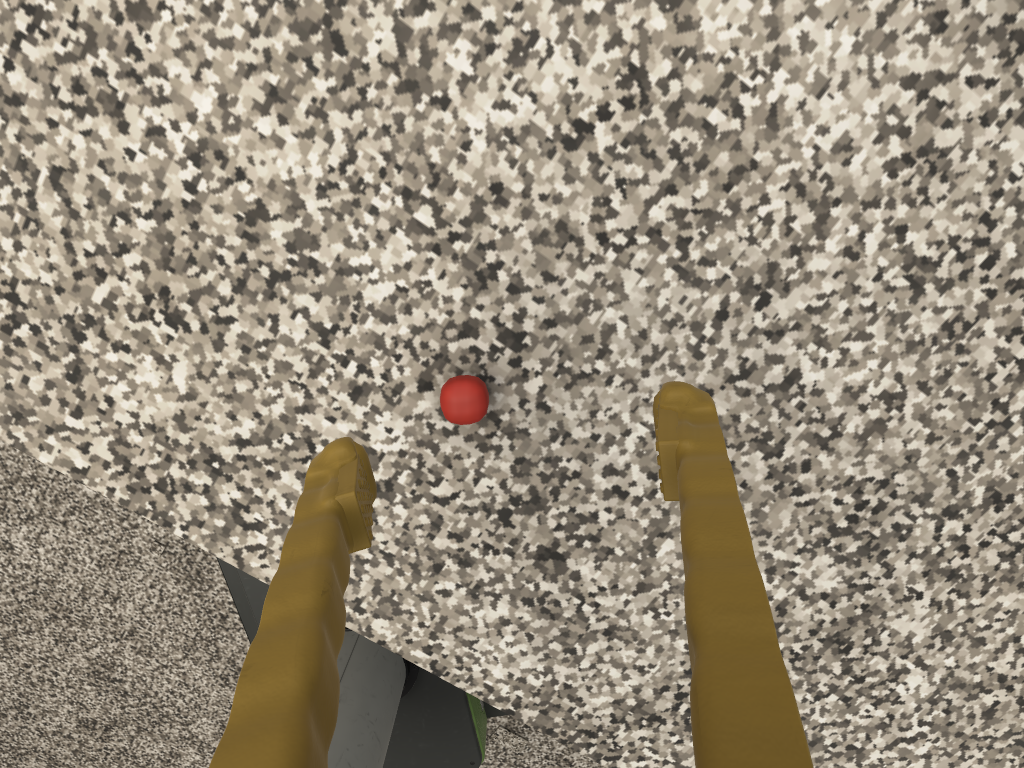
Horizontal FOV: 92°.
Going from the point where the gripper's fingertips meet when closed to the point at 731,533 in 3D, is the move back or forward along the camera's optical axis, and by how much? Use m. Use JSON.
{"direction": "back", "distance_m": 0.081}

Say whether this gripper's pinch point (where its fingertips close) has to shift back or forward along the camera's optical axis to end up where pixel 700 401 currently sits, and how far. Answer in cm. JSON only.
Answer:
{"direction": "back", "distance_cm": 2.3}

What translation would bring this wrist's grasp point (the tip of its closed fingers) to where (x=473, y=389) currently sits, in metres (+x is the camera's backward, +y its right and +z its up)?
(-0.045, -0.017, 0.018)

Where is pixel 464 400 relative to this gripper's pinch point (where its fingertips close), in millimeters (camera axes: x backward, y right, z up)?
(-44, -20, 13)

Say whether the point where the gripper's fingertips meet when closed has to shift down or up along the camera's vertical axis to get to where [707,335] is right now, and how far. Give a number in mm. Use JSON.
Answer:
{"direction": "up", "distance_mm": 43}

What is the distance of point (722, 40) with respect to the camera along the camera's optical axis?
19.7cm

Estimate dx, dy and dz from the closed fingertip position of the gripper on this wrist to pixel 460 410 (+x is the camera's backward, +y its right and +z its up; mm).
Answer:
(-45, -22, 9)

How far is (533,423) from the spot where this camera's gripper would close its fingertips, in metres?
0.071

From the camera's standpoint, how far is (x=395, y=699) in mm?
769

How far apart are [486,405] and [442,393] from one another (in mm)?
20

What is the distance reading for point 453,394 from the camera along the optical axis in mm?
217

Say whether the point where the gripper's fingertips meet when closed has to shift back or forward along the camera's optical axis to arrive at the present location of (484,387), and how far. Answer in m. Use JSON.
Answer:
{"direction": "forward", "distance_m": 0.050}

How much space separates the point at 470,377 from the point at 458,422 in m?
0.021

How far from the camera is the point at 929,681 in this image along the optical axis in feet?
0.932

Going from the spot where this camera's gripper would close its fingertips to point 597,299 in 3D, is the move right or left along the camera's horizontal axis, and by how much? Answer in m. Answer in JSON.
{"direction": "right", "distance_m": 0.039}

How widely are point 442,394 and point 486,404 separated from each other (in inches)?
0.79

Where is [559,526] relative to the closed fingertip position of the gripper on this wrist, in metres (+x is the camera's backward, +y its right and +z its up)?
(-0.085, 0.025, -0.054)

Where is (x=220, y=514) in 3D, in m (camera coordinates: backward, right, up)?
(-0.257, -0.151, -0.068)

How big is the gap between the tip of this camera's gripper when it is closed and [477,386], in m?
0.052

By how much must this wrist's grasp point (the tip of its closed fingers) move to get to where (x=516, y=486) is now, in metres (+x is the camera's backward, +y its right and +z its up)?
(-0.079, 0.003, -0.032)
